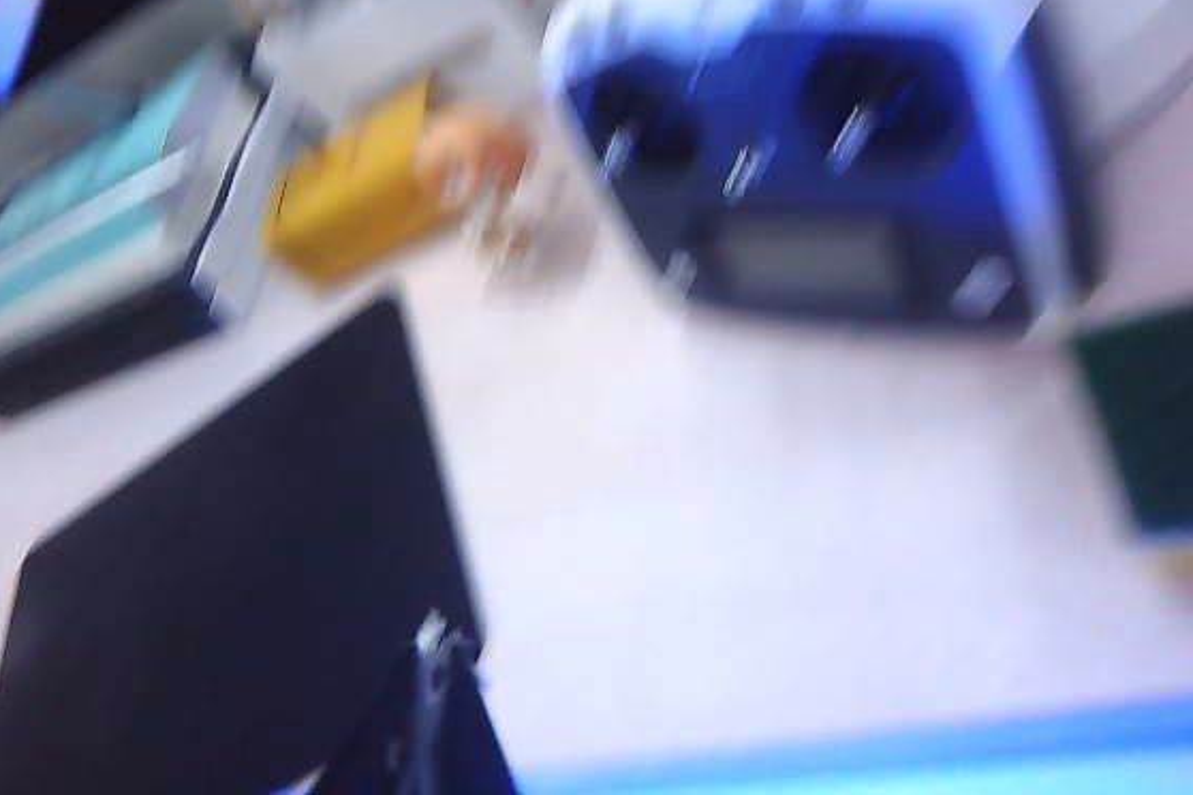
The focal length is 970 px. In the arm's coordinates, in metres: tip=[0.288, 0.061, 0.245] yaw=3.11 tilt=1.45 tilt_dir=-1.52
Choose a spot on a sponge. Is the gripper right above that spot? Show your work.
Sponge: at (1140, 413)
Spot straight below the gripper: below the image
Gap right in the image ≈ 0.082 m
Gap up in the image ≈ 0.136 m
Image right, in the arm's axes = (cos(yaw), sin(yaw)) = (cos(3.11), sin(3.11)) = (-1.000, 0.032)
Image up, in the arm's axes = (-sin(yaw), cos(yaw)) = (-0.032, -1.000)
Move = gap right · image right + gap up · image up = 0.082 · (-1.000, 0.032) + 0.136 · (-0.032, -1.000) = (-0.086, -0.133) m
Target = tip + move = (0.288, 0.061) + (-0.086, -0.133) = (0.202, -0.072) m
Distance to move = √((-0.086)² + (-0.133)²) = 0.158 m
Lined up (within 0.02 m)? 0.158 ≥ 0.02, so no
